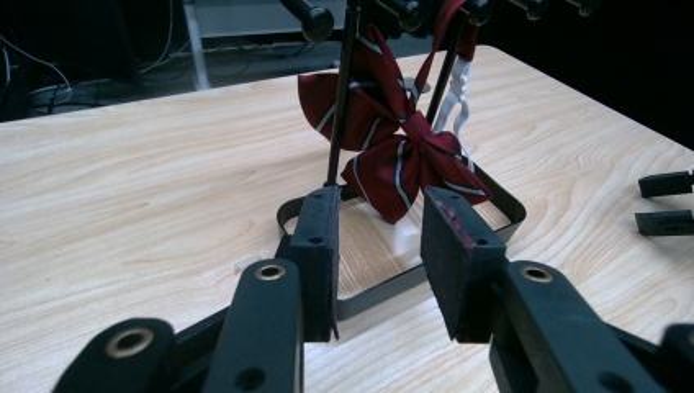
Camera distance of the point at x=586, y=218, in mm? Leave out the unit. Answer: 347
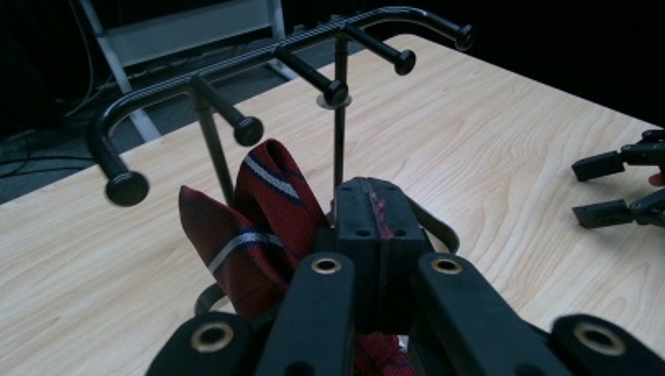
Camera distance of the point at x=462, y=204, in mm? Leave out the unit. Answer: 352
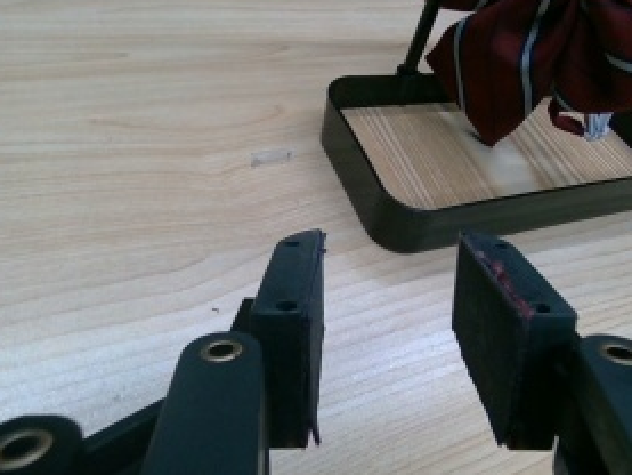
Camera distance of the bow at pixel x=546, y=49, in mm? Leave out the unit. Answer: 222
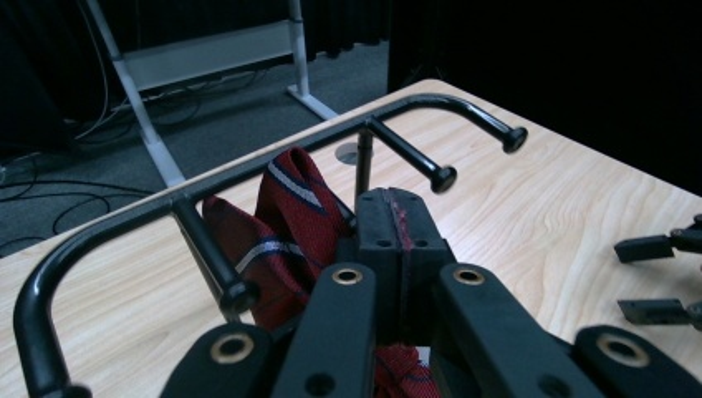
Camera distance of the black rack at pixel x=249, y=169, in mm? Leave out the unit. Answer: 127
